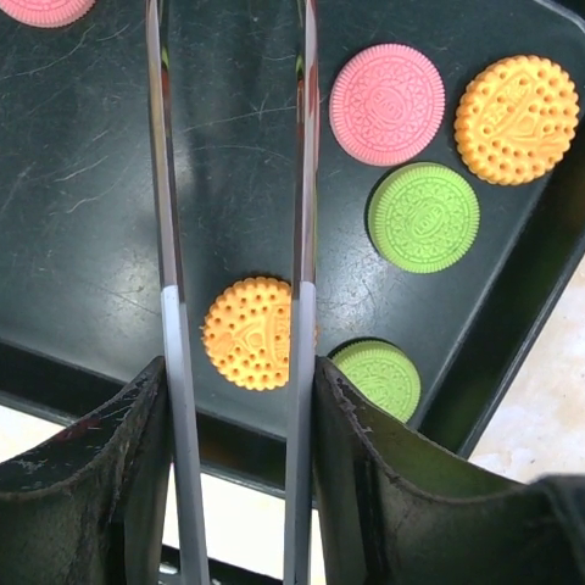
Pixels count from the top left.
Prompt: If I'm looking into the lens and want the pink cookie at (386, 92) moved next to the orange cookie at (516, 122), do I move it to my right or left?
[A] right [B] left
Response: B

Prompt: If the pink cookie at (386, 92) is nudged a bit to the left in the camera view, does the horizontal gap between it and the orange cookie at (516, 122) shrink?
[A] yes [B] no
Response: B

